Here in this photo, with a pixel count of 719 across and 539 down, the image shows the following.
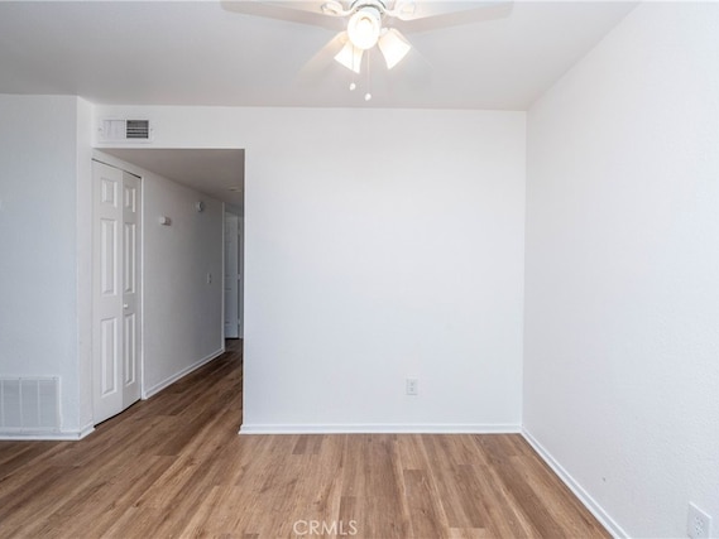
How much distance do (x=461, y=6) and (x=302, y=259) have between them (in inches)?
71.3

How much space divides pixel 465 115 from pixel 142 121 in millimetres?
2428

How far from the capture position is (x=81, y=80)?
2.27 meters

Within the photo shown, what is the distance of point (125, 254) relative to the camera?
311 centimetres

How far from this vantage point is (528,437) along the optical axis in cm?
244

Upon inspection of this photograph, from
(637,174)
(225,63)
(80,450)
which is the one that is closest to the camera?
(637,174)

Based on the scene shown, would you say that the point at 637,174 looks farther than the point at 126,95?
No

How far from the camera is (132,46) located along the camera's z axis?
1.89 meters

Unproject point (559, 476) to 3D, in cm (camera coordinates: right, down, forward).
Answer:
(120, 124, 201)

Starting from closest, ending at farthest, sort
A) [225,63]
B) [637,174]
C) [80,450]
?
[637,174], [225,63], [80,450]

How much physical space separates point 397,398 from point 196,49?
2578 mm

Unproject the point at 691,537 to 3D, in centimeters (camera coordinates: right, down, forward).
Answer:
(122, 98, 121)

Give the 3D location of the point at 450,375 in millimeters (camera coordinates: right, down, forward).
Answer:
(701, 811, 2594)

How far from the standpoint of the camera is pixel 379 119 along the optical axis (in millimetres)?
2582

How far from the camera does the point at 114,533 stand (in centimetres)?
167

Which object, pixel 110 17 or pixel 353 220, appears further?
pixel 353 220

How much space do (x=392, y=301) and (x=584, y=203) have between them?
1.38m

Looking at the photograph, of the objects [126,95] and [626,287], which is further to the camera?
[126,95]

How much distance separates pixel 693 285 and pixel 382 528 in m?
1.68

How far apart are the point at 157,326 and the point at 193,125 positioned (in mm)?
2036

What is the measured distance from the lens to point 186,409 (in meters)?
3.07

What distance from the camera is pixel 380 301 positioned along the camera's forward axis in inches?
102

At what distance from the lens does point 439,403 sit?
260cm
